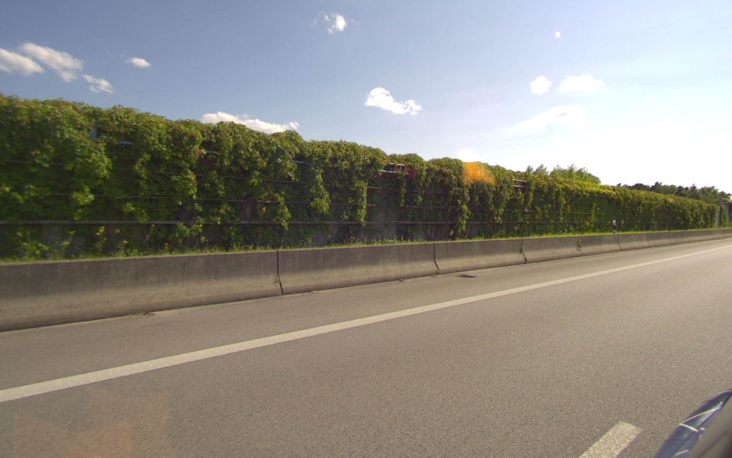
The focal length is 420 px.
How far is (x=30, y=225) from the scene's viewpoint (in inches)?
285

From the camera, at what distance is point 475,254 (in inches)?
514

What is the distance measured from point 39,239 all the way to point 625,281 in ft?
41.2

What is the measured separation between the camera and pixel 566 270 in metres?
12.7

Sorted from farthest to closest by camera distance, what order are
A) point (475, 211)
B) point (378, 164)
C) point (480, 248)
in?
1. point (475, 211)
2. point (480, 248)
3. point (378, 164)

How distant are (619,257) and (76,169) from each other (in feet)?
61.5

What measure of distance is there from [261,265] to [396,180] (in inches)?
248

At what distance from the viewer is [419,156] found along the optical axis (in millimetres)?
13807

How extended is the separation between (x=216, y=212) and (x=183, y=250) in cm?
109

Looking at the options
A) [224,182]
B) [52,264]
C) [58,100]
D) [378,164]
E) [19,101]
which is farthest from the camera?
[378,164]

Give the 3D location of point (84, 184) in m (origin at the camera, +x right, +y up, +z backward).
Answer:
(-5.09, 0.77, -7.43)

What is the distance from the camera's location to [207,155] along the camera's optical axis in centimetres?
915

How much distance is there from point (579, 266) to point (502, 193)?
4.45m

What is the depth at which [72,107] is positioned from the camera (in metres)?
7.41

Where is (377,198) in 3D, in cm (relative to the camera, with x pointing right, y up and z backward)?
(34, 91, -1270)

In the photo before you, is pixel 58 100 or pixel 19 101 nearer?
pixel 19 101

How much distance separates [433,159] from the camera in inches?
579

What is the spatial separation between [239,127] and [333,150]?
107 inches

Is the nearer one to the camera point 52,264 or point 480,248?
point 52,264

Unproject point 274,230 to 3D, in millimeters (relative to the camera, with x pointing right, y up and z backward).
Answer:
(-2330, -36, -10556)

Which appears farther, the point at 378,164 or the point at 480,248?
the point at 480,248

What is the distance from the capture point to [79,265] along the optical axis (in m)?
6.21

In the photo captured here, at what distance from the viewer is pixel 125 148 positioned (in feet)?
26.9
